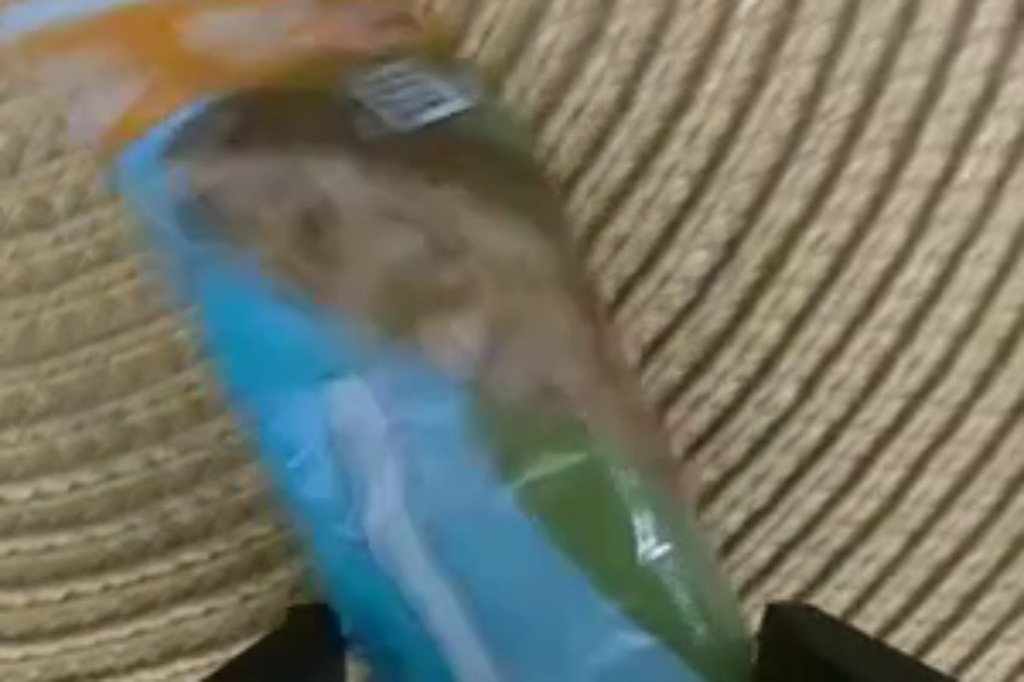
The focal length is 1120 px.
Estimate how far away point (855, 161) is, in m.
0.106
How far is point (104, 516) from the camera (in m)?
0.105
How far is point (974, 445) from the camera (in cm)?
11.5
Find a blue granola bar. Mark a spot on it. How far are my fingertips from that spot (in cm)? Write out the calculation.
Where the fingertips would meet: pixel (578, 660), depth ≈ 10.9 cm
Blue granola bar: pixel (462, 516), depth ≈ 8.6 cm
Forward = object depth - fingertip depth = 8.6 - 10.9 = -2.3 cm
Right of the fingertips ≈ -1.1 cm
Down from the fingertips ≈ -1.5 cm
Total distance = √(forward² + right² + down²) = √((-2.3)² + (-1.1)² + (-1.5)²) = 3.0 cm
